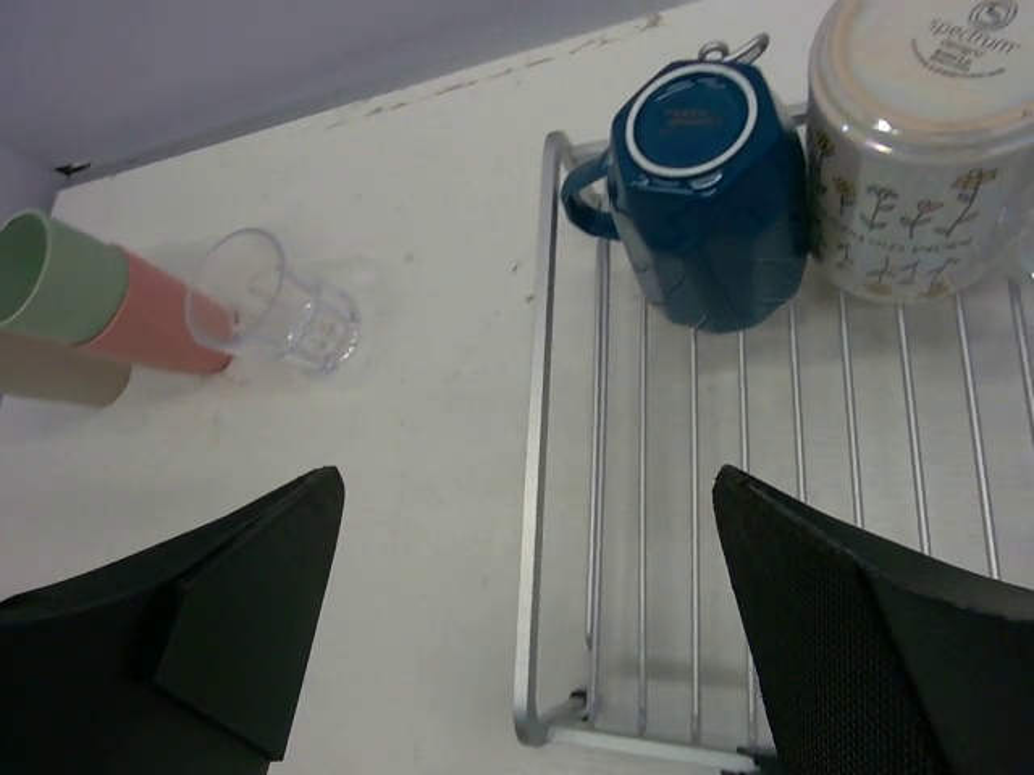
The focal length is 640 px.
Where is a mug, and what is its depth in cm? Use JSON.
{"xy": [701, 162], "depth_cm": 22.0}
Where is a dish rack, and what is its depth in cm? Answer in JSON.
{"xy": [889, 415], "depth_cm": 31.9}
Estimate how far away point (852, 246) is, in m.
0.260
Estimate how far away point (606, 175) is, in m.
0.258
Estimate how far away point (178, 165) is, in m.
0.611
